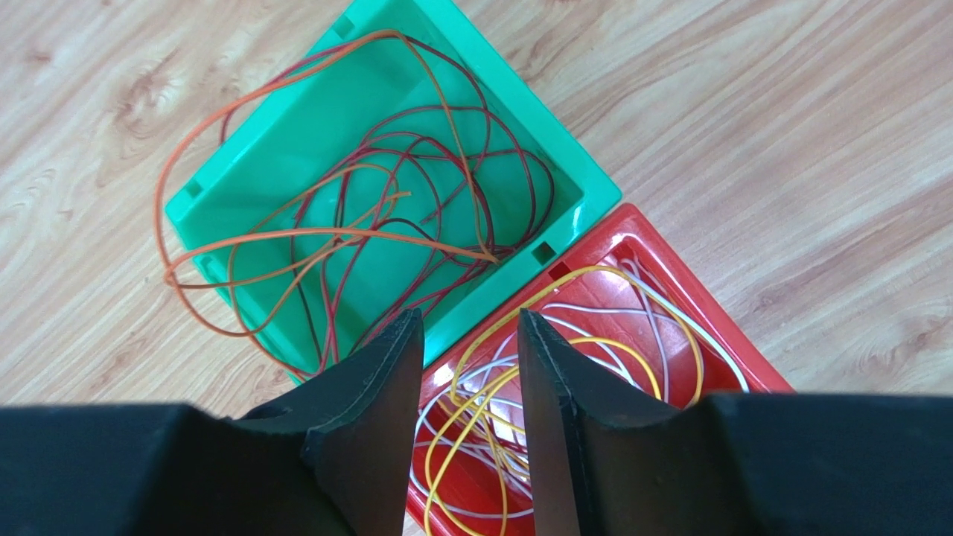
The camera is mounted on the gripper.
Measured from the fingertips, the red plastic bin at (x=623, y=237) is 6.3 centimetres away.
